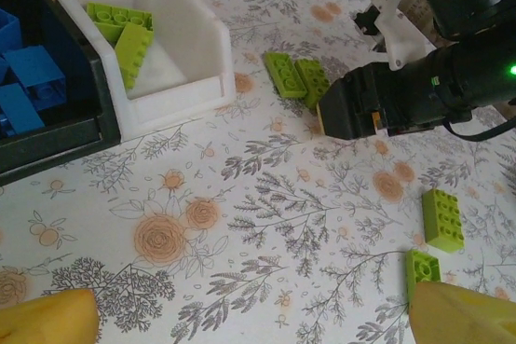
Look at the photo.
Question: To bring the green brick at (444, 236) into the middle of the view after focusing on the long green lego at (310, 70), should I tell the operator to pan left or right?
(A) left (B) right
Answer: (B) right

Question: After mirroring the image top-to-bottom, which would appear higher, the long green lego at (310, 70) or the green brick at (444, 236)?
(A) the green brick (B) the long green lego
Answer: (A) the green brick

Question: If this image were mirrored top-to-bottom, would the green brick at (444, 236) then be to the left or right of the long green lego at (310, 70)?
(A) right (B) left
Answer: (A) right

Question: With y measured downward from the top of the image, whose center has the higher y number, the green brick at (444, 236) or the long green lego at (310, 70)?
(A) the green brick (B) the long green lego
Answer: (A) the green brick

